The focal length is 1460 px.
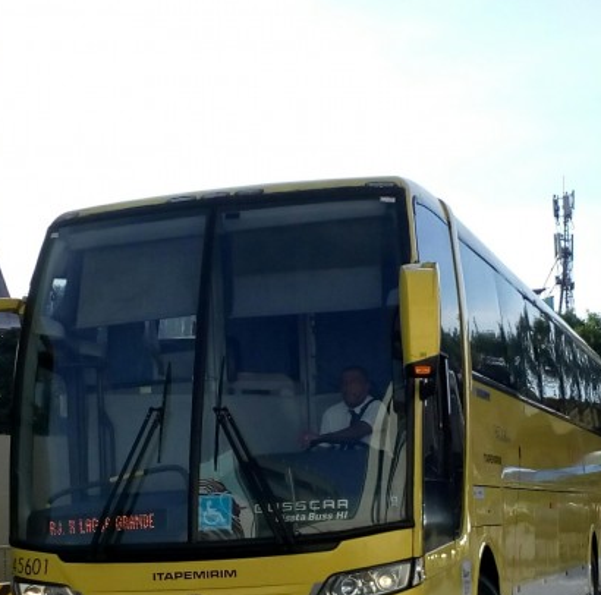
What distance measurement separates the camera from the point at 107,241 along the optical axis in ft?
29.6

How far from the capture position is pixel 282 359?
8286 millimetres

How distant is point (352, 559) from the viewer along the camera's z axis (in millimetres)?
7821

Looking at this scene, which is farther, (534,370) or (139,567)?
(534,370)

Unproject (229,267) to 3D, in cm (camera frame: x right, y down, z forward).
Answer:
(-42, -18, 862)

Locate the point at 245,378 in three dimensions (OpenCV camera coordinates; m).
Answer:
(-0.31, 0.46, 8.23)

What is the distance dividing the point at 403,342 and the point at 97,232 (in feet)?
7.55

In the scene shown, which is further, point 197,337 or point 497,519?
point 497,519

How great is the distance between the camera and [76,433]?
8424mm

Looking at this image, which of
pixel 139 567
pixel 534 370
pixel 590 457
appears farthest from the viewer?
pixel 590 457

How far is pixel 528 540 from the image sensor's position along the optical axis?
12.0 metres

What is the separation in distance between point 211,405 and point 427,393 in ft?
4.04

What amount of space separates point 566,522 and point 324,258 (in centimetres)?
697

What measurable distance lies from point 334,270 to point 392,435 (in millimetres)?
1069

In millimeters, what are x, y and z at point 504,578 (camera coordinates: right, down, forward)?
(1494, 2051, 10580)

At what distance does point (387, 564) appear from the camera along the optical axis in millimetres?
7890

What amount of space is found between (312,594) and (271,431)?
0.93 metres

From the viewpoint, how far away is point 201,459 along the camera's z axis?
806cm

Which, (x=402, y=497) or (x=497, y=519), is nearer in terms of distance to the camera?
(x=402, y=497)

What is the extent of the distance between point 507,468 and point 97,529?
4115 mm

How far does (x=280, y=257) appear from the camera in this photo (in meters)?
8.62

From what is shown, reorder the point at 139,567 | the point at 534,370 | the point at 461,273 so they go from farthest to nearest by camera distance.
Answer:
the point at 534,370, the point at 461,273, the point at 139,567

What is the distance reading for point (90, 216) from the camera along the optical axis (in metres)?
9.21
